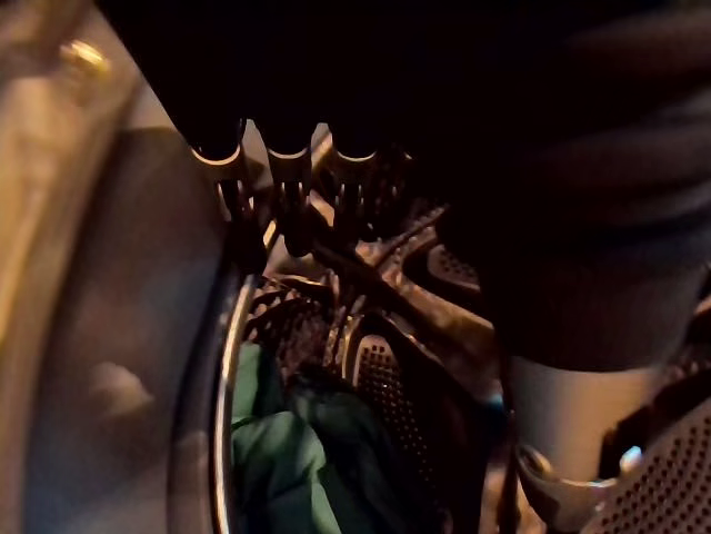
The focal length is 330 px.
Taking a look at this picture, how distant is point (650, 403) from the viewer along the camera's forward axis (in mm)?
109

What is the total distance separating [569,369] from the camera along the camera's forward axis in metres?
0.12

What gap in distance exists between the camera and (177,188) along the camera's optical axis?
0.17m

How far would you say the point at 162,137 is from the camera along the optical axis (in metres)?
0.17

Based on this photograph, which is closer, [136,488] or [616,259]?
[616,259]

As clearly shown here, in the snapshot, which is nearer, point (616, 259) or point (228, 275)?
point (616, 259)

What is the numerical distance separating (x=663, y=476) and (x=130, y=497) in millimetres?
183

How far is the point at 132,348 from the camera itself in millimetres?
152

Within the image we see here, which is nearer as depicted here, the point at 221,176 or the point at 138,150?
the point at 221,176

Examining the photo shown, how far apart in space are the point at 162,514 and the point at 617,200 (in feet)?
0.59

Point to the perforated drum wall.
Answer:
(383, 378)

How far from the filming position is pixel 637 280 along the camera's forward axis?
0.09m

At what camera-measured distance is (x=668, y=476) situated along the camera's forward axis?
0.09 metres

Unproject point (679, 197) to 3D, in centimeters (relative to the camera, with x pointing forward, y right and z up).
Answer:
(7.5, 7.1, 1.8)

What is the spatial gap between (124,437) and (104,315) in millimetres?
53

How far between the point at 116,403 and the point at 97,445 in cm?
1.7

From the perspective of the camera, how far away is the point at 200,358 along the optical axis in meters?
0.16

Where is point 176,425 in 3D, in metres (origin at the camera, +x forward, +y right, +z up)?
(0.147, -0.082, -0.064)
